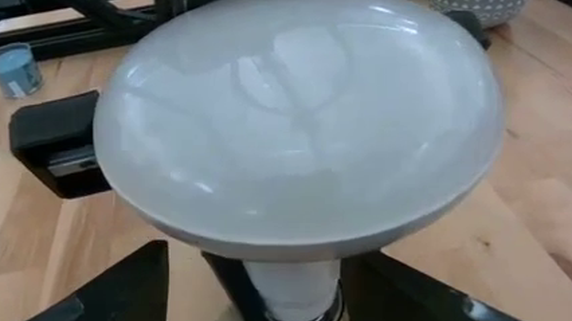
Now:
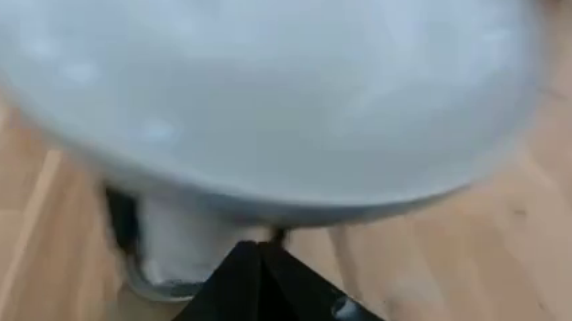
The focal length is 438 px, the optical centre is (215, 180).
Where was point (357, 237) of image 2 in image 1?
hidden
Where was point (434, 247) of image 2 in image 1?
hidden
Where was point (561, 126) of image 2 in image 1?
[519, 161]
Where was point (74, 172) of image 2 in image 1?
[86, 231]
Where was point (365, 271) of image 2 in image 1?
hidden
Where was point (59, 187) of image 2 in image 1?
[74, 246]
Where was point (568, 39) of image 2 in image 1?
[520, 80]
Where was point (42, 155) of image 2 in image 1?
[55, 216]
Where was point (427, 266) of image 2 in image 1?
hidden
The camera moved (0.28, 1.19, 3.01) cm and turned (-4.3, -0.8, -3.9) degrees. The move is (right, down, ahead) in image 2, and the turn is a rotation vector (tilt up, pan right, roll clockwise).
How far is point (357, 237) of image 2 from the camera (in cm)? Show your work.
Match in image 1: hidden, so can't triangulate
Estimated depth ~ 22.8 cm
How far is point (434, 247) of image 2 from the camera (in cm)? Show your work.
Match in image 1: hidden, so can't triangulate
Estimated depth ~ 21.8 cm
